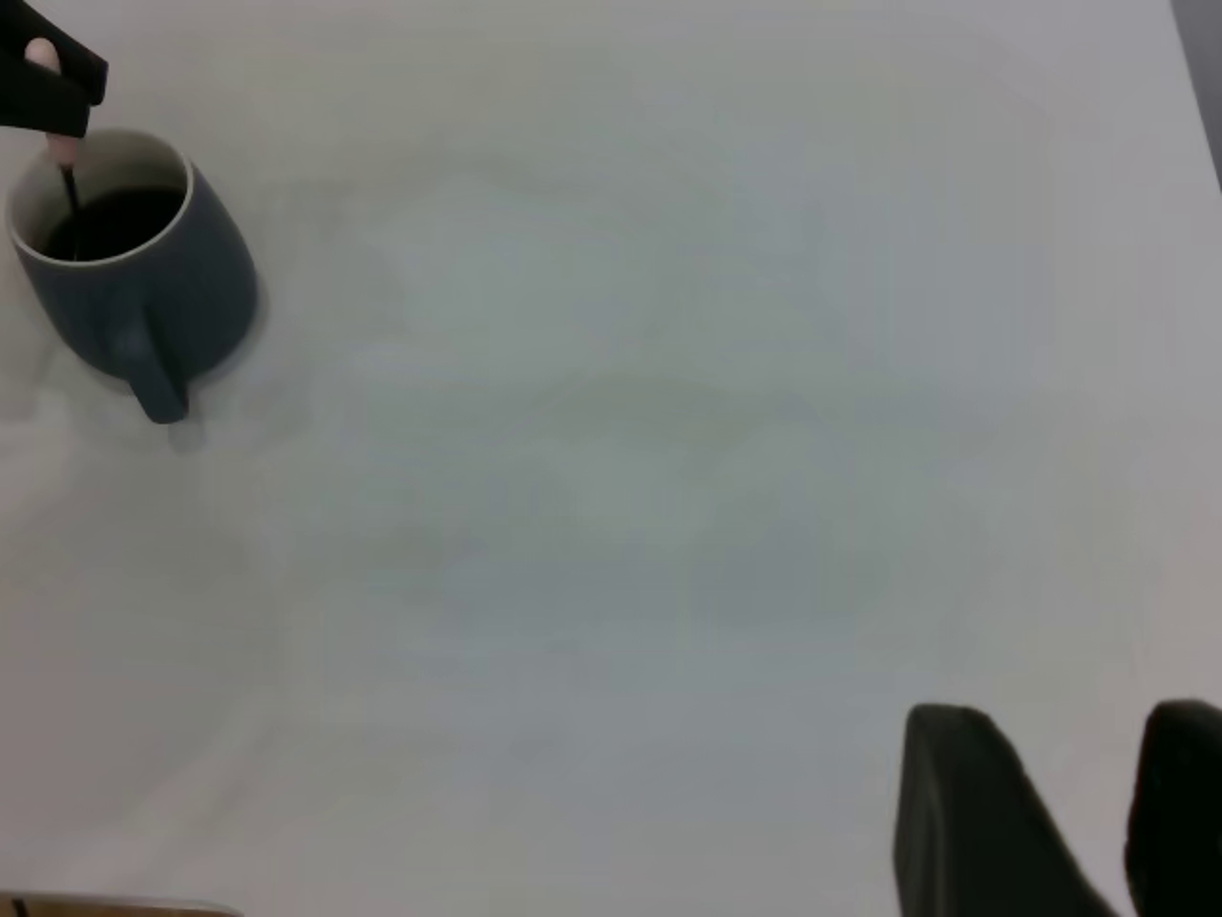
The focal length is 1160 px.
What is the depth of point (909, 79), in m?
0.675
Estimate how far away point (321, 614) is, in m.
0.499
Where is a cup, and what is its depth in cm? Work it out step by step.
Pixel: (155, 316)
Opposite edges: (54, 325), (225, 214)
Apparent span = sqrt((225 - 54)^2 + (325 - 214)^2) = 204 px
Actual span ≈ 9.2 cm
Distance from the camera = focal length * actual span / apparent span = 1160 * 9.2 / 204 = 52.3 cm
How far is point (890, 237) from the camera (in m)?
0.613
